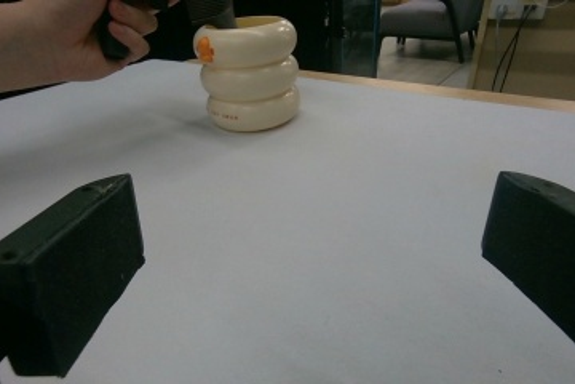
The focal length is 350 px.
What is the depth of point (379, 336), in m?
0.159
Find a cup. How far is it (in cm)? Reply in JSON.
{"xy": [248, 72], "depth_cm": 32.6}
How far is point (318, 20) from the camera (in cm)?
151.8
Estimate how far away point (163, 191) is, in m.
0.281
